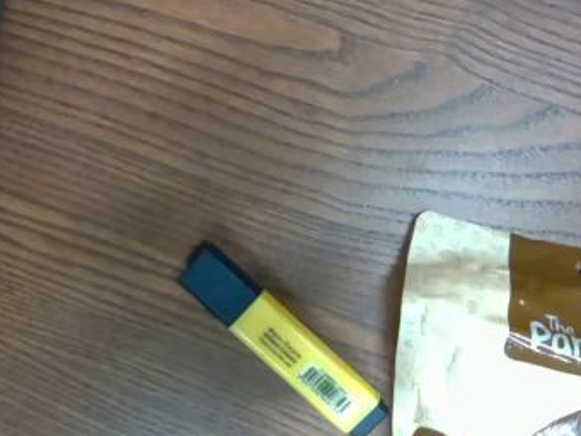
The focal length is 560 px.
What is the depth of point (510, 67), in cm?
24.5
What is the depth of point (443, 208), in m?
0.255
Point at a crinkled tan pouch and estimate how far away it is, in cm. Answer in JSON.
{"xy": [575, 344], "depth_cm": 22.5}
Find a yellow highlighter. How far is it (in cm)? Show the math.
Pixel: (218, 283)
Opposite edges: (192, 259), (375, 426)
Size in the image = √((375 − 192)² + (426 − 259)²) = 248 px
Real size ≈ 11.5 cm
Depth = focal length × real size ÷ size in the image = 560 × 11.5 ÷ 248 = 26.0 cm
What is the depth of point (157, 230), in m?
0.268
